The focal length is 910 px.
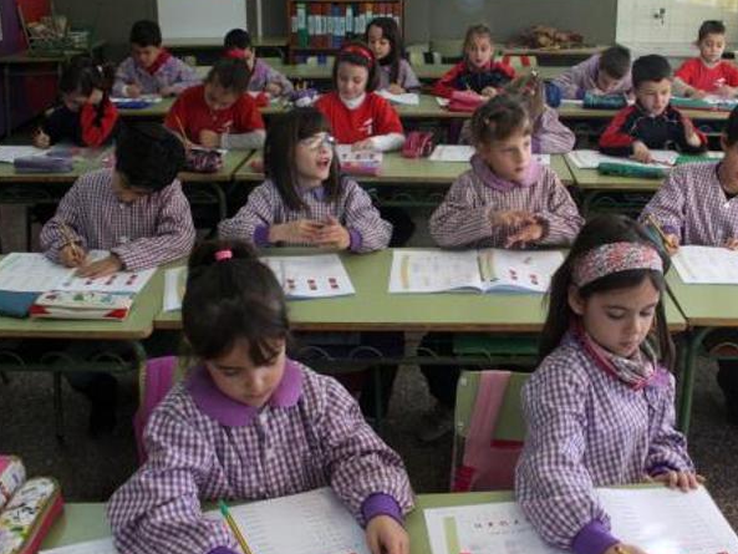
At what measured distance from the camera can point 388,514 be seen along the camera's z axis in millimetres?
1411

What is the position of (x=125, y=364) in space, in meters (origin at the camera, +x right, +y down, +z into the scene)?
(-0.65, 0.23, 2.47)

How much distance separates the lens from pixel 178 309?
2317 millimetres

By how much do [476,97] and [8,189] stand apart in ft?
8.07

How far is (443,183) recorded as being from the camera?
3.71 m

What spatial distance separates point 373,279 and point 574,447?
108 cm

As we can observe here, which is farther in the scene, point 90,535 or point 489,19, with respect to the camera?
point 489,19

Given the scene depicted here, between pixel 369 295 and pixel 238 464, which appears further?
pixel 369 295

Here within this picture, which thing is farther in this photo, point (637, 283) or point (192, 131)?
point (192, 131)

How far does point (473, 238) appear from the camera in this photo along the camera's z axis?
2.71 meters

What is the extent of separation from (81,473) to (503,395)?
5.20 ft

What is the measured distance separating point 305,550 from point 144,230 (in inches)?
65.9

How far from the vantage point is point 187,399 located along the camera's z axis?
1.51m

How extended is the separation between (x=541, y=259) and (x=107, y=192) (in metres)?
1.34

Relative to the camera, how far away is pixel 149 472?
4.72 ft

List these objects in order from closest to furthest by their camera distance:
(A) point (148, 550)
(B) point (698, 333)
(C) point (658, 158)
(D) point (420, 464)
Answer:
(A) point (148, 550)
(B) point (698, 333)
(D) point (420, 464)
(C) point (658, 158)

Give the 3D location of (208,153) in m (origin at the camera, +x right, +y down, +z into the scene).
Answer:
(-0.66, -0.51, 3.80)

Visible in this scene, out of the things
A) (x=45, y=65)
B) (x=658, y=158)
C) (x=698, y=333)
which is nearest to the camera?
(x=698, y=333)

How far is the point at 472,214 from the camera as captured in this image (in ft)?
8.87

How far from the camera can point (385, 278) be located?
8.28 feet

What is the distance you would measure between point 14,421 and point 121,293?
102cm

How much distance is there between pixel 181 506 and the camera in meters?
1.40

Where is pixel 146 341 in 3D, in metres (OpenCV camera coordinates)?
(-0.65, 0.19, 2.70)
